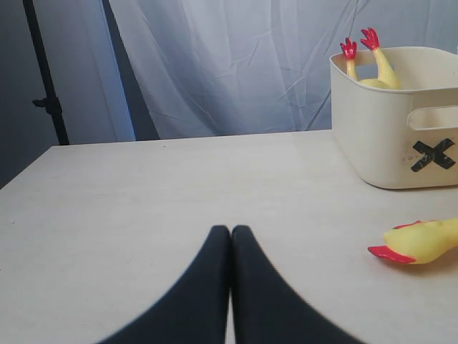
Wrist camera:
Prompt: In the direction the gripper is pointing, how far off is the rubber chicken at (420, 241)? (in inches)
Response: 8.1 inches

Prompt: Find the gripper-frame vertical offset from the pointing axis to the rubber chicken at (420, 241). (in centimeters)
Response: 13.5 centimeters down

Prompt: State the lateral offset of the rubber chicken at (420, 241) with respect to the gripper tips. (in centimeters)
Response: 19.1 centimeters to the right

